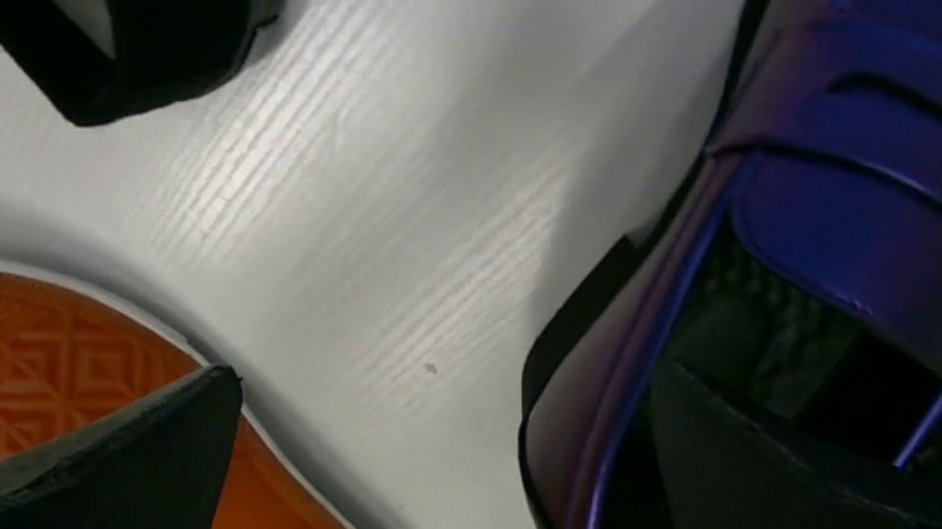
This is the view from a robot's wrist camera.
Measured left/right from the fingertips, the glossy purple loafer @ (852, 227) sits 8.3cm to the right.
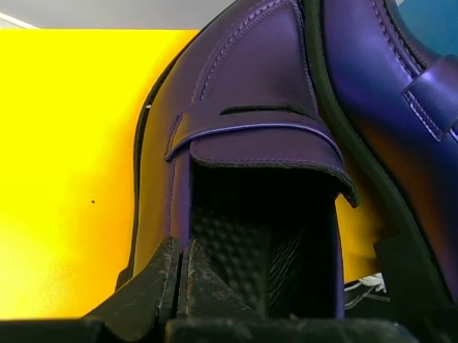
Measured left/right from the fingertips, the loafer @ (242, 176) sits 2.7cm to the right.
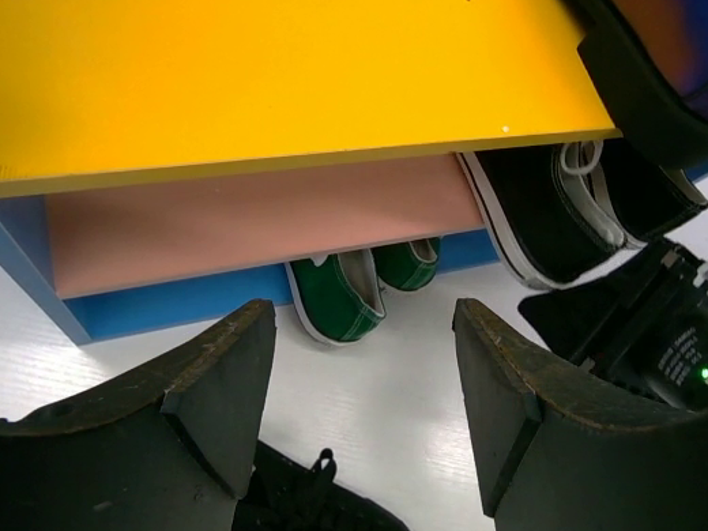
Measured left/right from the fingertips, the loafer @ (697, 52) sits 15.0cm to the right.
